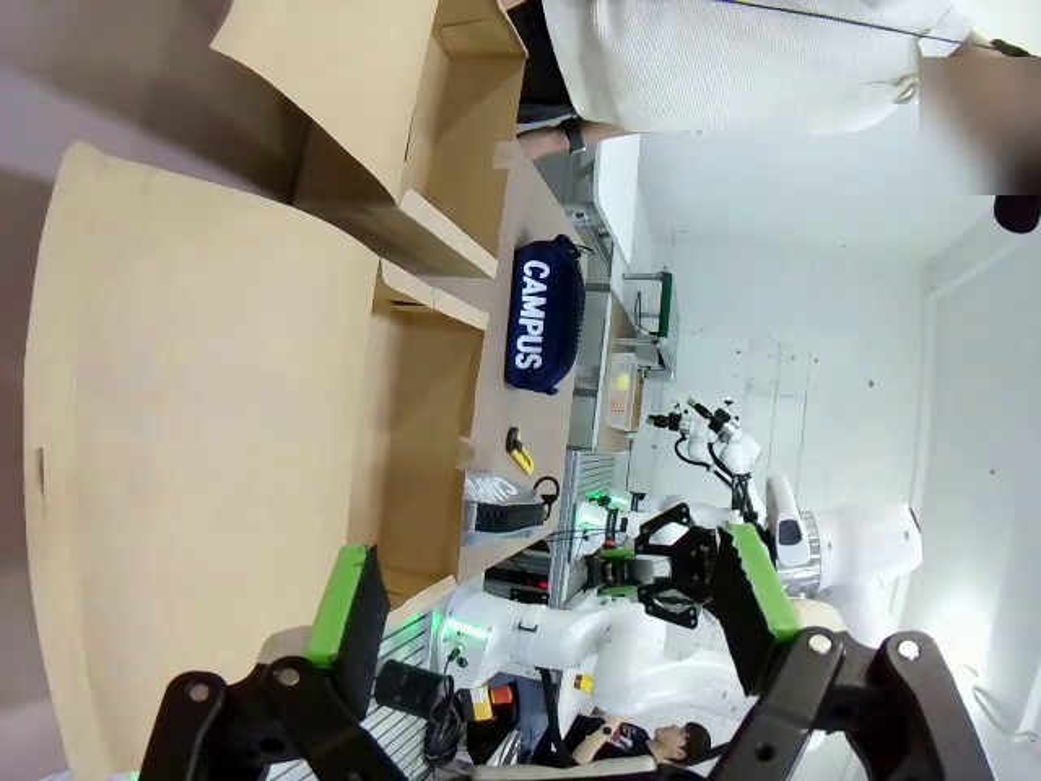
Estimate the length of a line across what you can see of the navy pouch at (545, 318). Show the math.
Real size ~ 21.5 cm
Opposite edges: (538, 391), (553, 239)
Apparent size = sqrt((553 - 538)**2 + (391 - 239)**2) = 153 px
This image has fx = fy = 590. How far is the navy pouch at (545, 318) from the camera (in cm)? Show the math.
Distance = focal length * real size / apparent size = 590 * 21.5 / 153 = 82.9 cm
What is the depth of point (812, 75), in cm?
62.7
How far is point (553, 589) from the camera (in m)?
2.011
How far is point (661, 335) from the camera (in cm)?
222.6
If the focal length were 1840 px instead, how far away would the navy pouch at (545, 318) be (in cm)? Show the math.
Distance = focal length * real size / apparent size = 1840 * 21.5 / 153 = 258.6 cm
